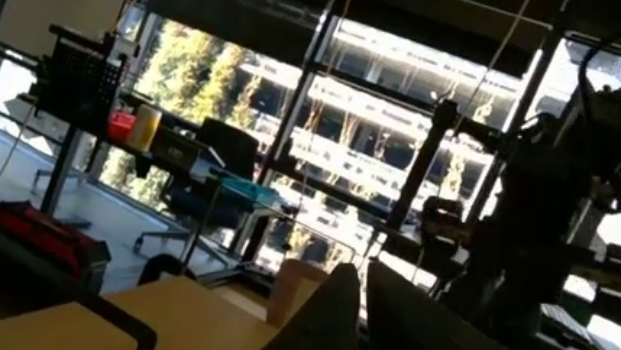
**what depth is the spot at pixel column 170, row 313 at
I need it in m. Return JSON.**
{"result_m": 0.5}

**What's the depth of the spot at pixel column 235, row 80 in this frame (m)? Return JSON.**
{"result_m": 3.6}

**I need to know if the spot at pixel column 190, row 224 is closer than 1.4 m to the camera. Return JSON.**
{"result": false}

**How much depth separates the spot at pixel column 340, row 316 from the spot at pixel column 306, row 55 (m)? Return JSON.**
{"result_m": 3.4}

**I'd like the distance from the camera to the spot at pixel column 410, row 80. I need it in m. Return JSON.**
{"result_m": 3.3}

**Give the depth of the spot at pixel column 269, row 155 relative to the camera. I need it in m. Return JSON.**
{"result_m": 3.5}

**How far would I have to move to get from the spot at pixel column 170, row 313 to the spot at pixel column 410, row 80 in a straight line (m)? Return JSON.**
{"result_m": 3.0}

